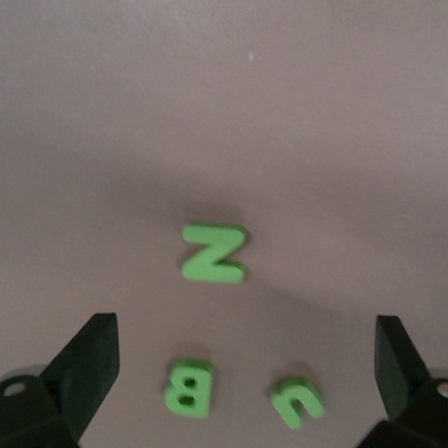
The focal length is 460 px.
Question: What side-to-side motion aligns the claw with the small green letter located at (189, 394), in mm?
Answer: My estimate is 38 millimeters to the left.

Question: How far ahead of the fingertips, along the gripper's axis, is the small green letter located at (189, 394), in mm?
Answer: About 85 millimeters.

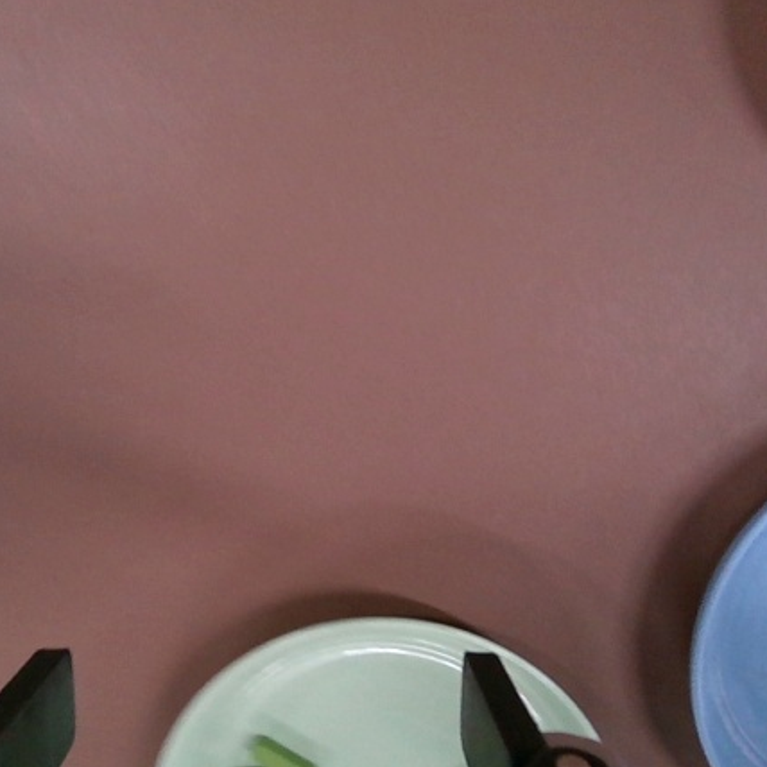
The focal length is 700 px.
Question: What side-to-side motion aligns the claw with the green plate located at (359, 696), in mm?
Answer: My estimate is 32 millimeters to the right.

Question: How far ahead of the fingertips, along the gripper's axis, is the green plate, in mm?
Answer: About 137 millimeters.

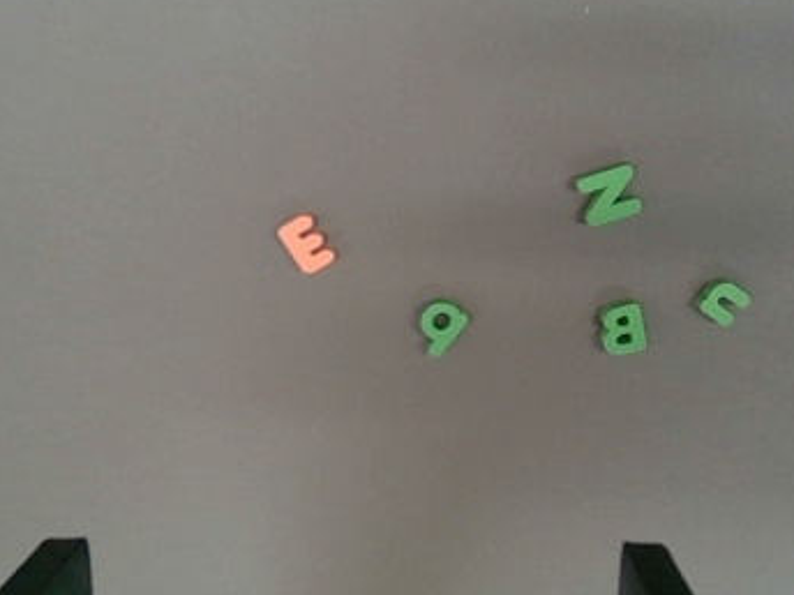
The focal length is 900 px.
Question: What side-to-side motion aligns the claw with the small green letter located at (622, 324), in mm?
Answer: My estimate is 135 millimeters to the right.

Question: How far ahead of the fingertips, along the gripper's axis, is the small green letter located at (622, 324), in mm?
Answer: About 369 millimeters.

